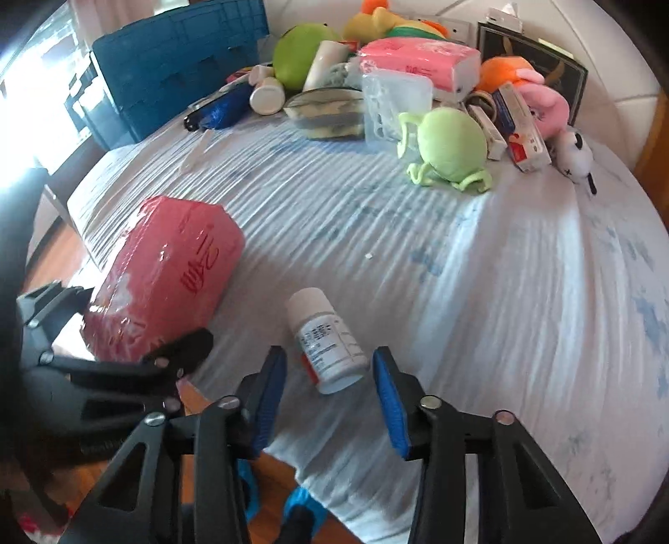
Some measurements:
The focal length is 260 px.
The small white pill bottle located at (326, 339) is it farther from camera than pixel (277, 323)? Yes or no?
no

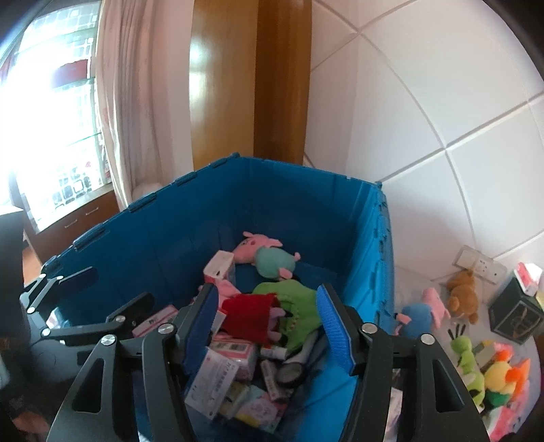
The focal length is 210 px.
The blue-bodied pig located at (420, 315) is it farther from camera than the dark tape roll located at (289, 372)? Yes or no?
yes

